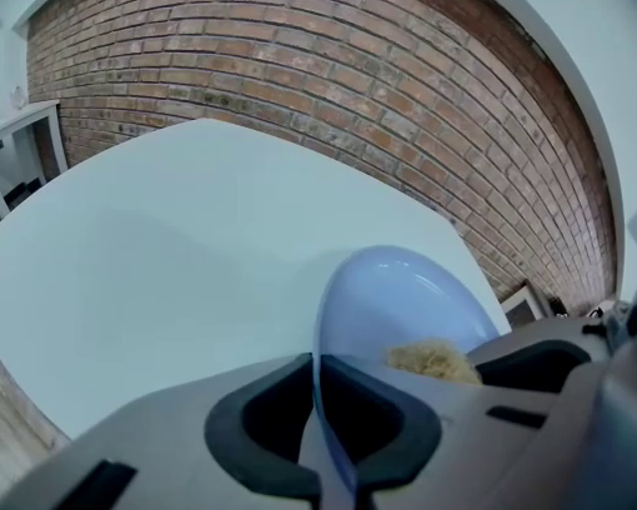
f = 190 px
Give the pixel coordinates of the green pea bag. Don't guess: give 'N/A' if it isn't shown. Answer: N/A
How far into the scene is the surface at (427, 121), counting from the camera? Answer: Relative to the camera, the surface at (427, 121) sits at a depth of 46.6 cm.
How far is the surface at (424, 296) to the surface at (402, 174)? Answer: The surface at (402, 174) lies at a distance from the surface at (424, 296) of about 53.1 cm.
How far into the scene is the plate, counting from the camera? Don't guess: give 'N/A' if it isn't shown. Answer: Looking through the camera, the plate is about 18.2 cm away.
